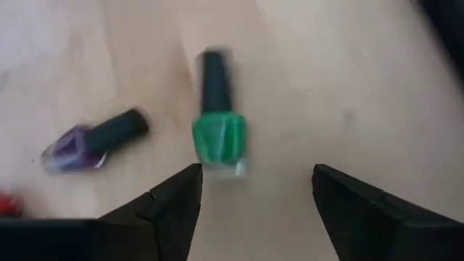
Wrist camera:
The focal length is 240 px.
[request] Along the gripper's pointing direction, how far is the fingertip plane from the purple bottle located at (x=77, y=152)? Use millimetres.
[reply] 8 mm.
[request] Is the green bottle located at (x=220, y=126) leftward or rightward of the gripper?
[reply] Left.
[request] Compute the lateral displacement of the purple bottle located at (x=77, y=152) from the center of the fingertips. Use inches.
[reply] 3.4 in left.
